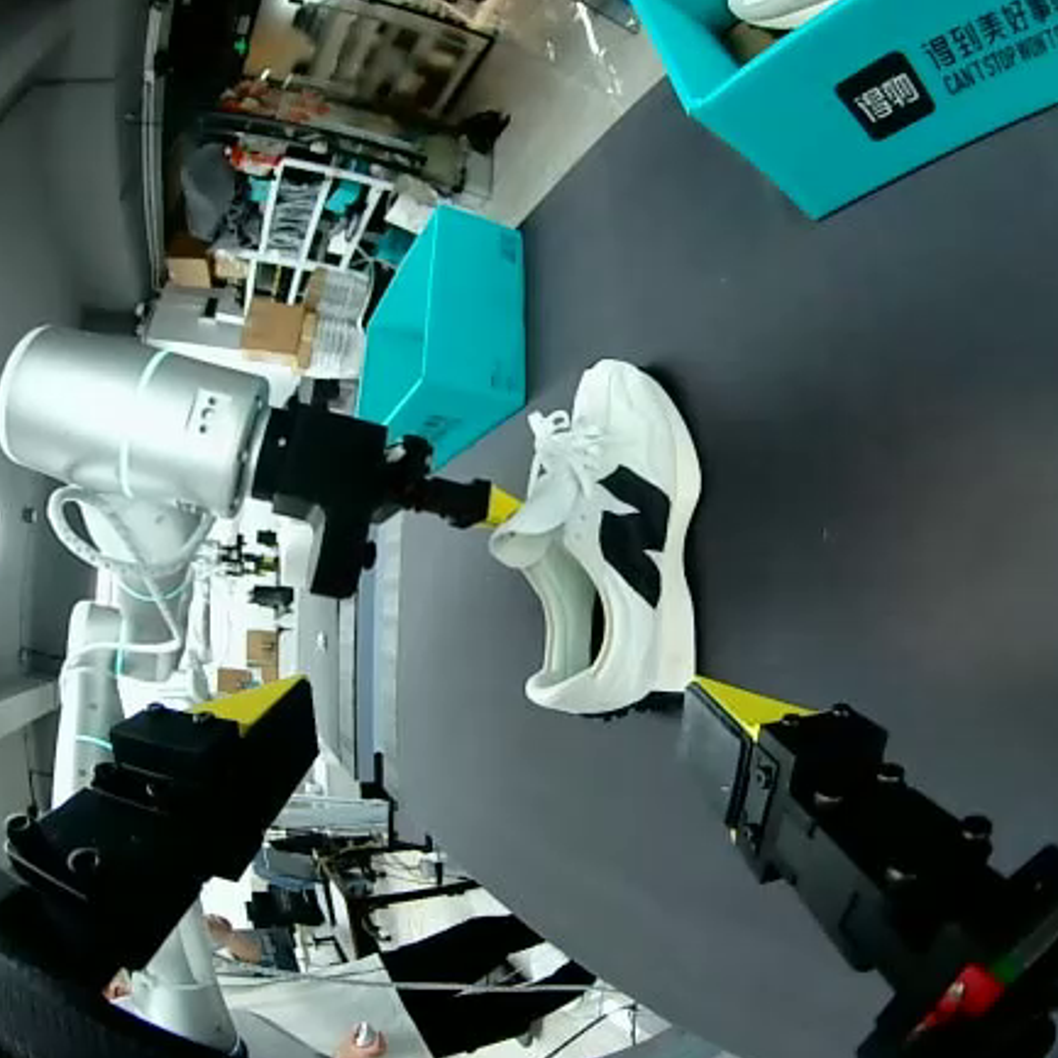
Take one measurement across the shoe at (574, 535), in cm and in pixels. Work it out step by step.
Physical span ≈ 14.0 cm
Edge pixels: (497, 533), (682, 540)
Apparent span = √((682 − 497)² + (540 − 533)²) = 185 px
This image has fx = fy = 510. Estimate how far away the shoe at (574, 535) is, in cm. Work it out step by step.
Depth = focal length × physical span ÷ apparent span = 510 × 14.0 ÷ 185 = 38.6 cm
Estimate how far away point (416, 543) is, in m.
0.943
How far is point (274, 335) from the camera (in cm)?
265.9
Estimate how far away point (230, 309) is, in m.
4.536
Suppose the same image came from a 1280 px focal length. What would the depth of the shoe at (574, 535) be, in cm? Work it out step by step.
Depth = focal length × physical span ÷ apparent span = 1280 × 14.0 ÷ 185 = 96.9 cm
